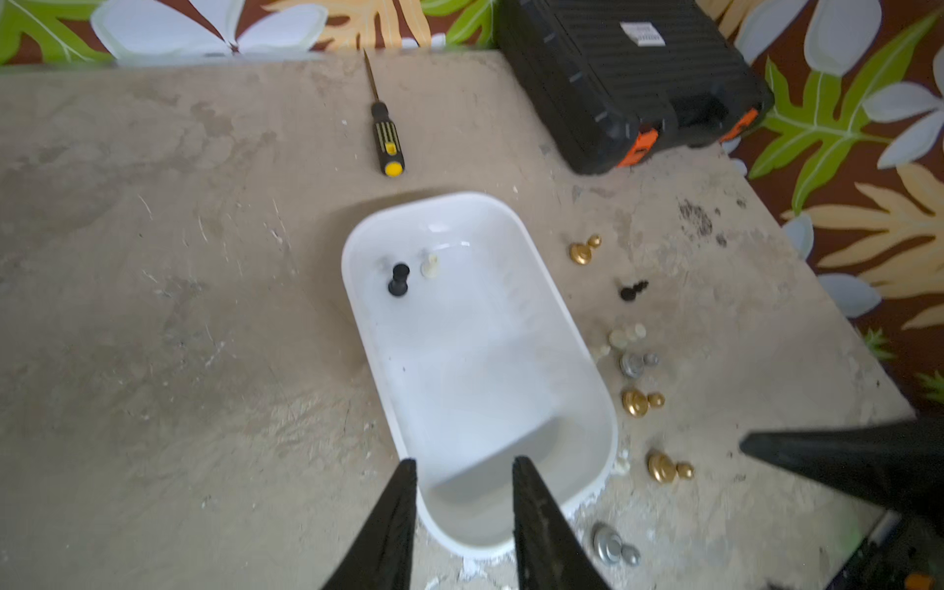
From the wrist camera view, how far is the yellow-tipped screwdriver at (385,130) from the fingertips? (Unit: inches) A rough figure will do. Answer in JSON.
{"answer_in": 14}
